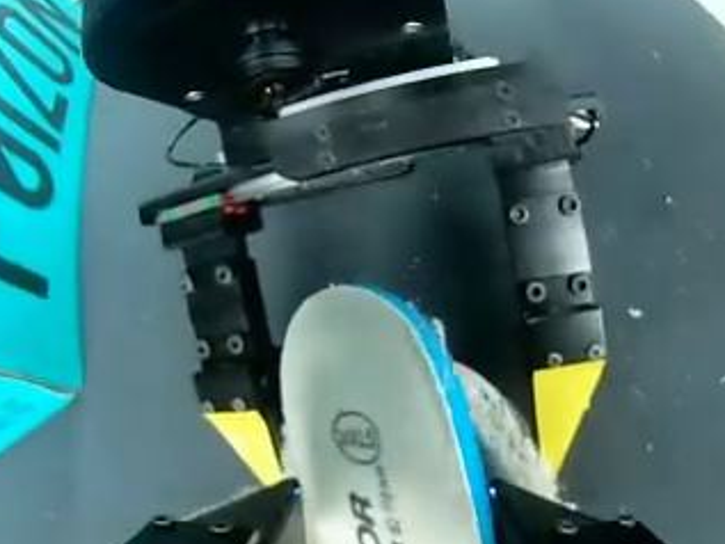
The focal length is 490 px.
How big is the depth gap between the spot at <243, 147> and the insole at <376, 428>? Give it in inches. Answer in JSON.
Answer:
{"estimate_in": 1.0}
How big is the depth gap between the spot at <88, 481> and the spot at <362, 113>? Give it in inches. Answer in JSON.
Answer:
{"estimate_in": 3.7}
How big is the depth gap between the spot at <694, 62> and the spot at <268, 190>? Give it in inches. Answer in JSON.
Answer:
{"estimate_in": 1.4}
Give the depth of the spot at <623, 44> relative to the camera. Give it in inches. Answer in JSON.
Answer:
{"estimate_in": 7.5}
